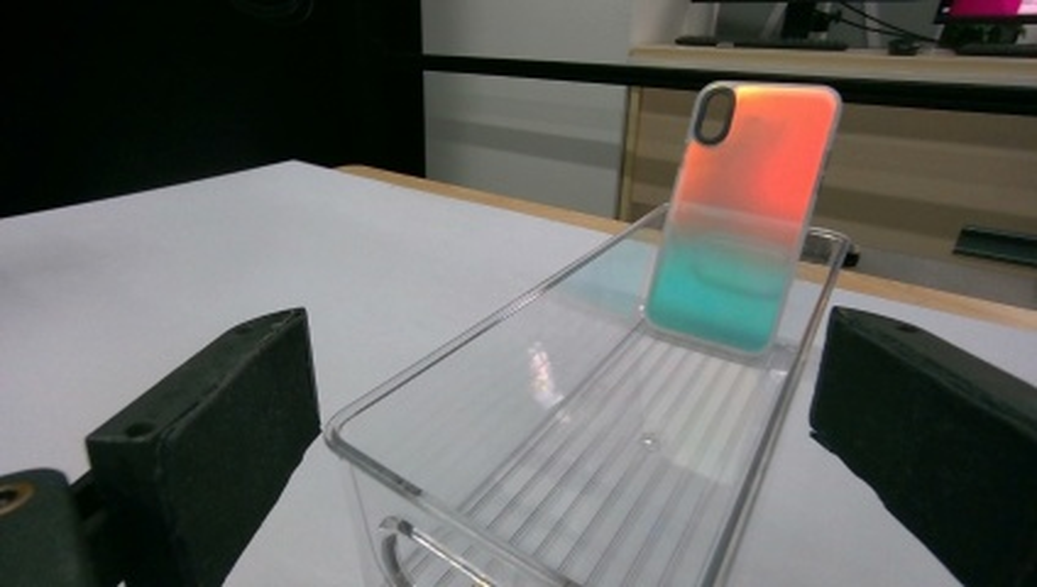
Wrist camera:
I'm trying to figure out if the tray or the case is closer to the camera. Which?
The tray is nearer the lens.
In the real world, how wide is the case (centimetres)?
That'd be about 7.1 cm.
how big is the case lengthwise
Answer in centimetres.
I'd put the case at 14.3 cm.
